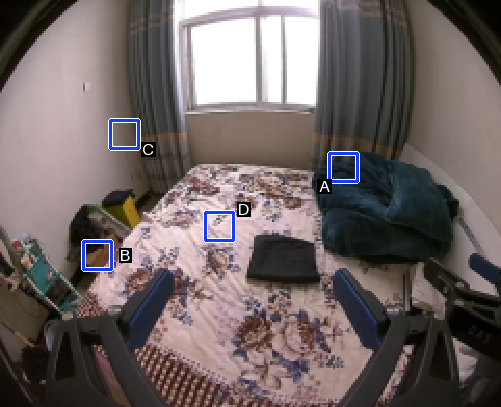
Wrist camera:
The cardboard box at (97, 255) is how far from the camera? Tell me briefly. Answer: Close to 45.3 inches.
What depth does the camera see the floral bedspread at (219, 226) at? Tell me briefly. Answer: Depth: 41.9 inches.
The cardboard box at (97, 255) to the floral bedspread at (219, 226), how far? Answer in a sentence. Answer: It comes to 44.3 inches.
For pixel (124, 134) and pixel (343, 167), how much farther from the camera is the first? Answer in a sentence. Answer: Pixel (124, 134) is farther by 19.5 inches.
